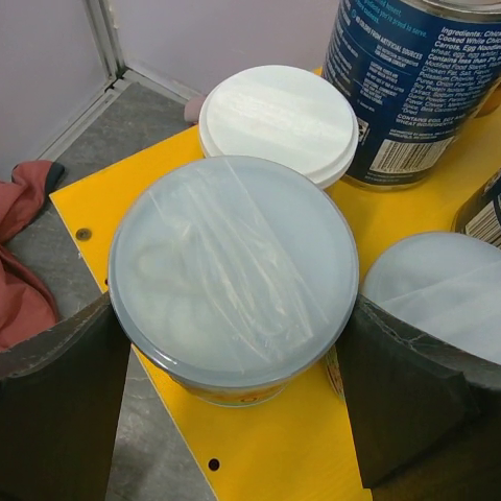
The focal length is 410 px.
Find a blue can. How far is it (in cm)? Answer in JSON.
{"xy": [416, 65], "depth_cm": 16.4}
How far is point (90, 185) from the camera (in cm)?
23.7
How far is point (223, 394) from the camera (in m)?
0.116
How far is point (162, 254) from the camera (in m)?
0.120
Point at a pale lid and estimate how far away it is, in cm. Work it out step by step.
Pixel: (284, 115)
Endpoints: (206, 99), (357, 141)
Size in pixels = √((357 - 206)² + (141 - 99)²) = 157 px
Actual size ≈ 6.3 cm
Distance = focal length × actual size / size in pixels = 410 × 6.3 / 157 = 16.5 cm
